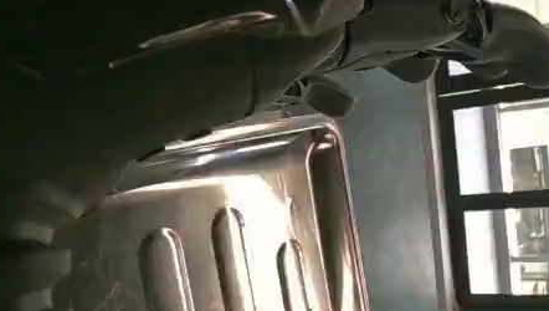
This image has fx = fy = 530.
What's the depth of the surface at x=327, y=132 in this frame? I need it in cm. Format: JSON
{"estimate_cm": 32.9}
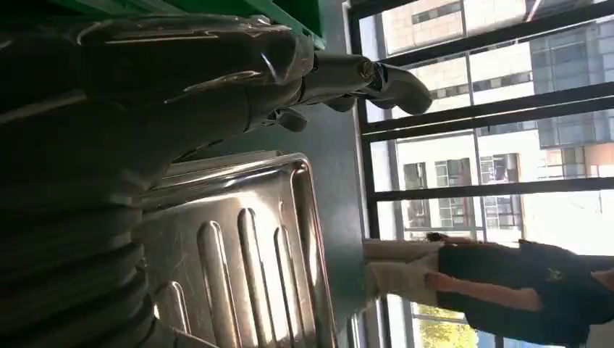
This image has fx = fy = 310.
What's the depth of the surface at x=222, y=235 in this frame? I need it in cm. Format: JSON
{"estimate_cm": 25.4}
